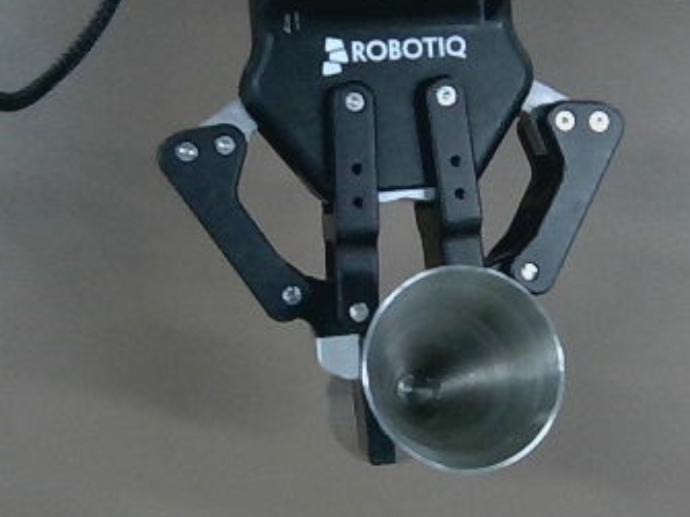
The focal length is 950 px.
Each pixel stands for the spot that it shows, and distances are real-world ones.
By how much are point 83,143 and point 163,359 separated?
0.422 feet

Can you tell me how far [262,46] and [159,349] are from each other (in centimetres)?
20.0

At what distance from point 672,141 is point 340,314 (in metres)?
0.326

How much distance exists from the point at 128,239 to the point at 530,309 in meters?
0.272

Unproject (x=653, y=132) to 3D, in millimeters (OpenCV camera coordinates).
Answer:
(171, -70, 522)

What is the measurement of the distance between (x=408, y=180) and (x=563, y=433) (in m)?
0.202

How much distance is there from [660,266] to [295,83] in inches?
11.00

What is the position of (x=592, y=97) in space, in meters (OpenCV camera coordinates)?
(0.139, -0.091, 0.532)

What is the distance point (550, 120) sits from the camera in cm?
27.4

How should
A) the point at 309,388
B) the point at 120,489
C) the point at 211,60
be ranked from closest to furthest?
the point at 120,489 < the point at 309,388 < the point at 211,60

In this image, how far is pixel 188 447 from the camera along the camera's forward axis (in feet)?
1.323

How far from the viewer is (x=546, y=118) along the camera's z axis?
0.275 metres

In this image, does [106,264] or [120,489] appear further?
[106,264]

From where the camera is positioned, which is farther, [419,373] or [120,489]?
[120,489]

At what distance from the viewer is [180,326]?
433 mm

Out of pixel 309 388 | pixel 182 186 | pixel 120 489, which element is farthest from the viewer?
pixel 309 388

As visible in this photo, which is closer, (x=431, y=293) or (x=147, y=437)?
(x=431, y=293)

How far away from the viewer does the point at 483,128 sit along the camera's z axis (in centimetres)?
26.7

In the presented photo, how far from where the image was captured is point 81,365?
41.9 centimetres

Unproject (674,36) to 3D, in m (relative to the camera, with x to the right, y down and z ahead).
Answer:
(0.198, -0.134, 0.565)

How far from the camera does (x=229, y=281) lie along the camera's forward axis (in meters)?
0.448

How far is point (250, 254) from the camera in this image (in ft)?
0.854

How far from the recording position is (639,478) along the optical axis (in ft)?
1.357
